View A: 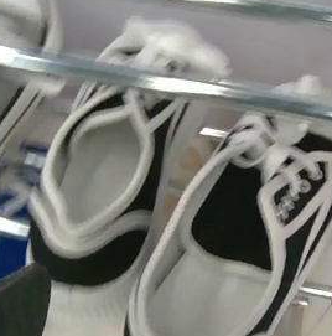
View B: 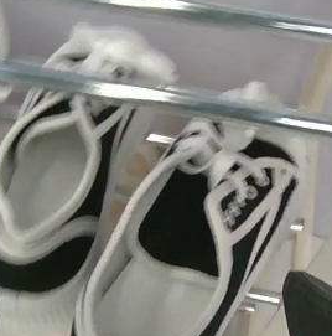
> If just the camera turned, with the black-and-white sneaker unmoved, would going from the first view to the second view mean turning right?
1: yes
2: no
1
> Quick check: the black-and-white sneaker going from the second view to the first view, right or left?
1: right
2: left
1
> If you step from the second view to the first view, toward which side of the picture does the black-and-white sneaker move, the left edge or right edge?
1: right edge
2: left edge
1
